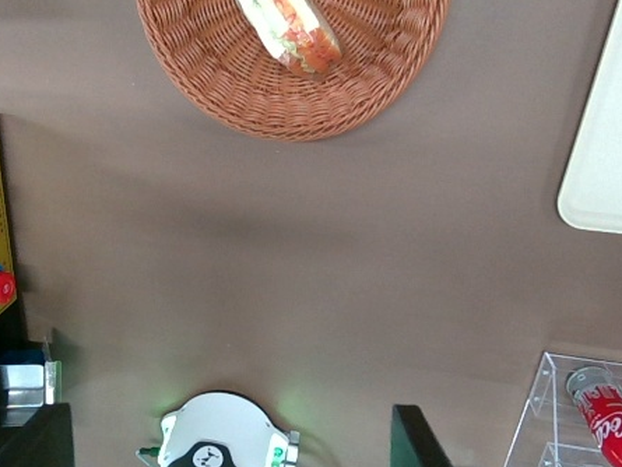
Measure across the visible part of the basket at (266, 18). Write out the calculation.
Real size ≈ 28.8 cm
Endpoints: (141, 18), (443, 18)
Size in pixels = 443 - 141 = 302 px
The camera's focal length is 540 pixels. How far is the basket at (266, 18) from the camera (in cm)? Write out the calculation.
Distance = focal length × real size / size in pixels = 540 × 28.8 / 302 = 51.5 cm
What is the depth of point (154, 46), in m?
0.541
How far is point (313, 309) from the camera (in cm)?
69.7
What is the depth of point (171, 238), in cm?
68.5
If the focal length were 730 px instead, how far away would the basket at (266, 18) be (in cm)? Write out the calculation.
Distance = focal length × real size / size in pixels = 730 × 28.8 / 302 = 69.6 cm
